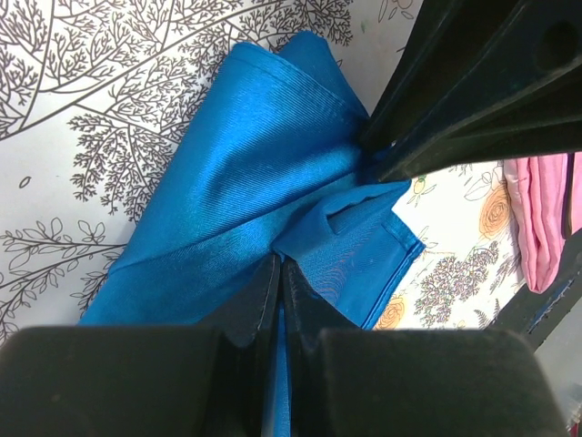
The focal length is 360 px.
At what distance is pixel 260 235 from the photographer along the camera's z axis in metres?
0.137

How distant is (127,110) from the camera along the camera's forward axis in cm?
10.7

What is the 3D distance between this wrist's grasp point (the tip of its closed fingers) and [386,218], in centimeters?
5.7

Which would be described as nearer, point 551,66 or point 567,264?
point 551,66

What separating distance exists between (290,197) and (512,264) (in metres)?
0.231

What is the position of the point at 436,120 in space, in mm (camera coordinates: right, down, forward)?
(45, -30, 105)

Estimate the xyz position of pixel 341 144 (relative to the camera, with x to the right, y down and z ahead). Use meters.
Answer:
(0.023, -0.030, 0.141)

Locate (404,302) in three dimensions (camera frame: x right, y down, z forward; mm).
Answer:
(74, 50, 218)

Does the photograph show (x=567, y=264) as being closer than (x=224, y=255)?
No

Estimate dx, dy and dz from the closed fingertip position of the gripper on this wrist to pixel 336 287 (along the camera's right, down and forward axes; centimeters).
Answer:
(2.7, 1.4, 2.5)

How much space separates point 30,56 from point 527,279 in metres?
0.335

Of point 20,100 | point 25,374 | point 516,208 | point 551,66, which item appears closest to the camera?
point 25,374

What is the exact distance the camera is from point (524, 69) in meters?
0.077

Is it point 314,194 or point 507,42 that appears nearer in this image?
point 507,42

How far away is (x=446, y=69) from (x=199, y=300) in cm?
11.6

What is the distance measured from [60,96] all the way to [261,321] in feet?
0.269

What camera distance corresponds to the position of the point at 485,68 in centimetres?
8.6

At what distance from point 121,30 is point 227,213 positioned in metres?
0.062

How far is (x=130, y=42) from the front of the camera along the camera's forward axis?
0.331ft

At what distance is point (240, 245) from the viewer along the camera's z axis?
0.133 m

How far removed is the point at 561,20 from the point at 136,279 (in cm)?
12.8

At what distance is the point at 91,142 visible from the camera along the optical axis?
0.344ft

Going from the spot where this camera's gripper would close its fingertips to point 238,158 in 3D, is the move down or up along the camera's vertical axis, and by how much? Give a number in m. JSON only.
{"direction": "up", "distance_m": 0.039}

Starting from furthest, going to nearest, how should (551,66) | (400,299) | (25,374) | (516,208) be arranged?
(516,208)
(400,299)
(551,66)
(25,374)

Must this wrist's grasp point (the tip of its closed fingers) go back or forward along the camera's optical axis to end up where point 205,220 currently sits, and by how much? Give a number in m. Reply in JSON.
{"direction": "back", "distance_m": 0.032}

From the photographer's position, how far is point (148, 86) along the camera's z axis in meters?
0.107

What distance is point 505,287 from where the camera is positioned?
11.21 inches
